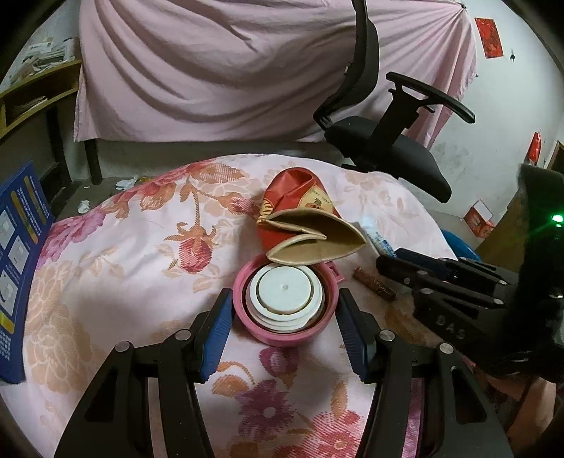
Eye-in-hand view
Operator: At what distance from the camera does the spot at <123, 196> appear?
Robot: 0.178 meters
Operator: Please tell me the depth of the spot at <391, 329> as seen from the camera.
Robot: 0.135 meters
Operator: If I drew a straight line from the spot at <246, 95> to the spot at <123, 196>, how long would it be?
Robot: 0.782 meters
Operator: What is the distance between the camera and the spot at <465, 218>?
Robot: 1.693 meters
